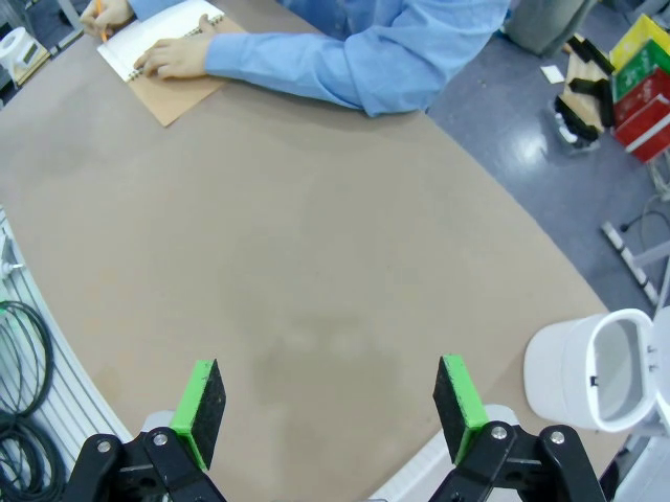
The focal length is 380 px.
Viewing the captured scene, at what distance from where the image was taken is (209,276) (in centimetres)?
45.2

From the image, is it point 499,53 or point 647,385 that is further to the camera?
point 499,53

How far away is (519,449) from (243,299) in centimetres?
39.7

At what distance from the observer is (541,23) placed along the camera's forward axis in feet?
4.811

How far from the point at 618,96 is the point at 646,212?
698 mm

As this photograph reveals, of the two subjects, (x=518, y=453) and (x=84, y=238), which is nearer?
(x=518, y=453)

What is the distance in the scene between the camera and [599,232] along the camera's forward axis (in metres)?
1.481

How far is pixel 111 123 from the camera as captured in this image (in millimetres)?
497

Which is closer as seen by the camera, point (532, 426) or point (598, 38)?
point (532, 426)

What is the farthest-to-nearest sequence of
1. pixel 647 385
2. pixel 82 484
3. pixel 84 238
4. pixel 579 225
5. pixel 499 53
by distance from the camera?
pixel 499 53 → pixel 579 225 → pixel 84 238 → pixel 647 385 → pixel 82 484

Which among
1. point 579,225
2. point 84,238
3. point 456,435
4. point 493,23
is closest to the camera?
point 456,435

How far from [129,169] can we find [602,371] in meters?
0.716

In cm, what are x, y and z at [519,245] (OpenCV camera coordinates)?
(25.5, -2.0, 48.3)

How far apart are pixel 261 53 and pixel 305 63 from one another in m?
0.068

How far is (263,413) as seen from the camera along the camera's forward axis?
418 millimetres

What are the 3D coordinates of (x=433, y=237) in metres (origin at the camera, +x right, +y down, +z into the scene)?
(0.127, -0.029, 0.479)

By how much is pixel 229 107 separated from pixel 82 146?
24.9 cm

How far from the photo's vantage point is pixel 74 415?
0.512 m

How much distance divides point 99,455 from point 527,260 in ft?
1.709

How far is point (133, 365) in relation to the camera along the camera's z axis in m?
0.420

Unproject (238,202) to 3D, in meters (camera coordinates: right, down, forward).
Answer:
(-0.125, -0.074, 0.476)

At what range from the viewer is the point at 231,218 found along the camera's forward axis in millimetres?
471

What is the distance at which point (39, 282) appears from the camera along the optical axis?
43.4 cm
